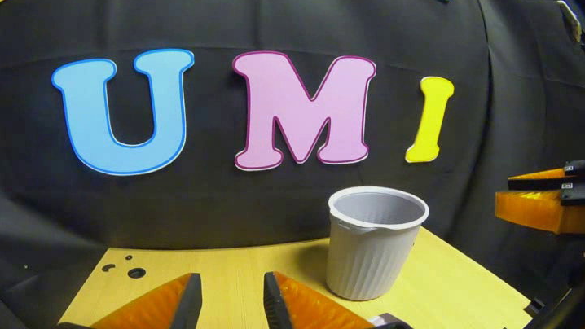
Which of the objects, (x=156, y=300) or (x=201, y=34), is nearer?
(x=156, y=300)

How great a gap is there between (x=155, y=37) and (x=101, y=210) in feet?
1.65

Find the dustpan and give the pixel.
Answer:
(384,321)

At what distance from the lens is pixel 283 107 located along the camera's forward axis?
1.933 feet

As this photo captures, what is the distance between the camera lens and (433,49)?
68.1cm

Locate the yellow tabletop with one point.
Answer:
[446, 300]

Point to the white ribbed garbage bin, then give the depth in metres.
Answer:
[372, 243], 0.478 metres

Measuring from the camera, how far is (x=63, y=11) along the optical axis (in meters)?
0.31

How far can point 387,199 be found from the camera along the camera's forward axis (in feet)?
2.09

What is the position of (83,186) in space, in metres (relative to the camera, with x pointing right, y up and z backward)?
(-0.494, -0.067, -0.476)

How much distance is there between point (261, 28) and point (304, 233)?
637 millimetres

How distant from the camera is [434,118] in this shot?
30.05 inches

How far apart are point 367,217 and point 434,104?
1.525ft

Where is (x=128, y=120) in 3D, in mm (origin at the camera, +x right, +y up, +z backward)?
(-352, 109, -476)

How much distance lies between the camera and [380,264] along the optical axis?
0.48 m

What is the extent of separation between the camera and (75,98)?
406 mm

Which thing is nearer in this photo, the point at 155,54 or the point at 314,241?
the point at 155,54

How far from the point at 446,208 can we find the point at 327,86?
78.6 cm

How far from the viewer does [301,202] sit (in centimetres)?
71.6

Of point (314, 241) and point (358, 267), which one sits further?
point (314, 241)
